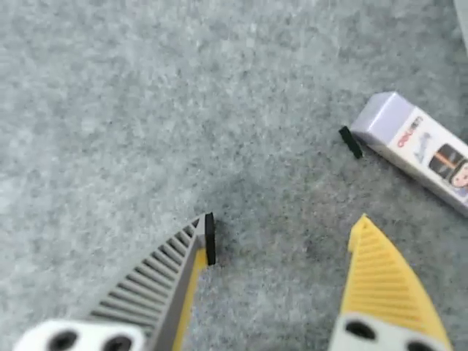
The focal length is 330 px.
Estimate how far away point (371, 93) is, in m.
0.118
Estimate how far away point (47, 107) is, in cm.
11.6
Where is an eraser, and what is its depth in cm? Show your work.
Pixel: (417, 156)
Endpoints: (407, 173), (441, 125)
Size in pixels = sqrt((441 - 407)^2 + (173 - 125)^2) = 59 px
True size: about 1.8 cm
Depth = focal length * true size / size in pixels = 330 * 1.8 / 59 = 10.1 cm
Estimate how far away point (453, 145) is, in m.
0.106
